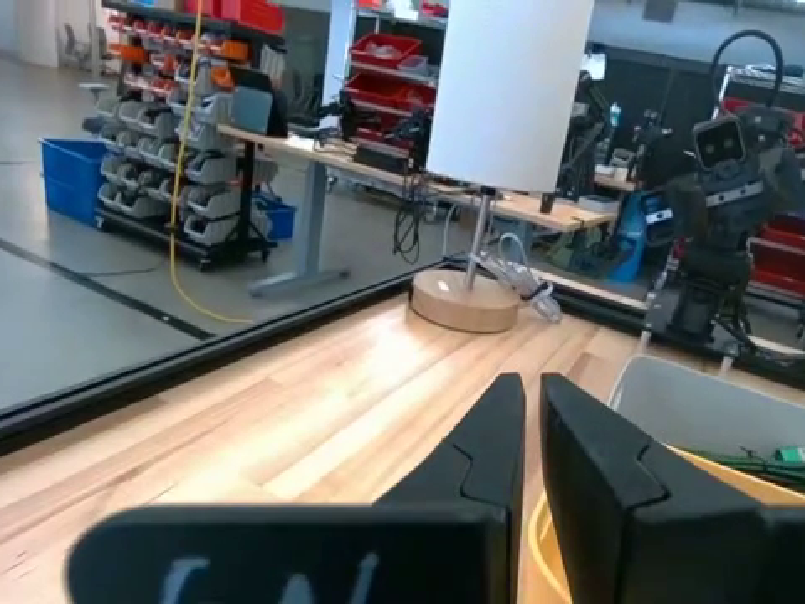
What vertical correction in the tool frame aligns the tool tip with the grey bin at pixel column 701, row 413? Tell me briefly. Shift 179 mm down.
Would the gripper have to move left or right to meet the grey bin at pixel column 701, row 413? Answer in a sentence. To center on the grey bin at pixel column 701, row 413, the arm must translate right.
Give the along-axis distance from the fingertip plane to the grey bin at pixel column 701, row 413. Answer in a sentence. The remaining forward travel before the fingers are even with the grey bin at pixel column 701, row 413 is 293 mm.
